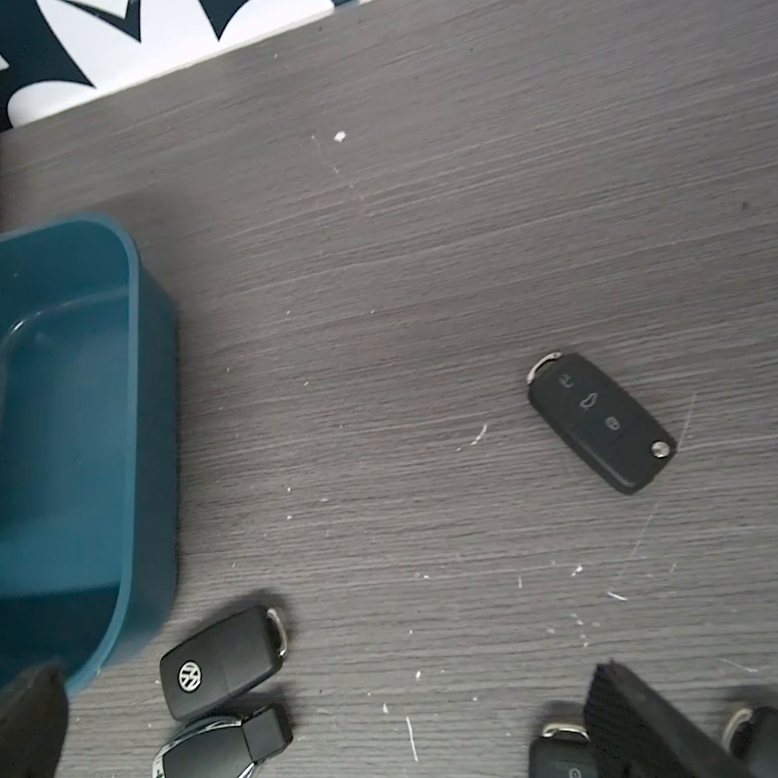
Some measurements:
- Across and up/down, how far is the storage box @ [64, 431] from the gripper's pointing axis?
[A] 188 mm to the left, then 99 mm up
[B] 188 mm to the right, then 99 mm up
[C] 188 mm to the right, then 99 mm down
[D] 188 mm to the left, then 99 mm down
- D
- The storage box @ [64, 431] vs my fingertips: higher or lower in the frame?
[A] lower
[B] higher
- B
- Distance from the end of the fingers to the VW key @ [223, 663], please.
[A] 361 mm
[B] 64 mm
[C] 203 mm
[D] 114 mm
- C
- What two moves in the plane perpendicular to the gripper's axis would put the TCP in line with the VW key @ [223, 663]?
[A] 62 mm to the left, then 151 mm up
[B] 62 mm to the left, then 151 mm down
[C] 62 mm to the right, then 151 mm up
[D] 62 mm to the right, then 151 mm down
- B
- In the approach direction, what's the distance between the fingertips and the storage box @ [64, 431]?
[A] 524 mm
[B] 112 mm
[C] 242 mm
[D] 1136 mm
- C
